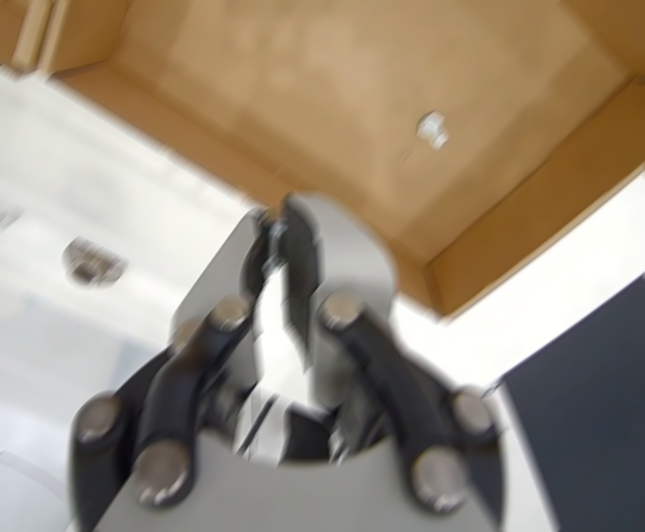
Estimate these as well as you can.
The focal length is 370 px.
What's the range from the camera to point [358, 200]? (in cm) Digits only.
30.2
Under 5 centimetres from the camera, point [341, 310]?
no
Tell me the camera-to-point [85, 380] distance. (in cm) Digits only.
34.2
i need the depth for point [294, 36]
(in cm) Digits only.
22.7
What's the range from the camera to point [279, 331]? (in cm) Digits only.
40.7
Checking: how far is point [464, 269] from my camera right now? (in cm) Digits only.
29.6
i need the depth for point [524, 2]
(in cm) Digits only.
20.9
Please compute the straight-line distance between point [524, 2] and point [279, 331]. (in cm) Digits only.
35.4
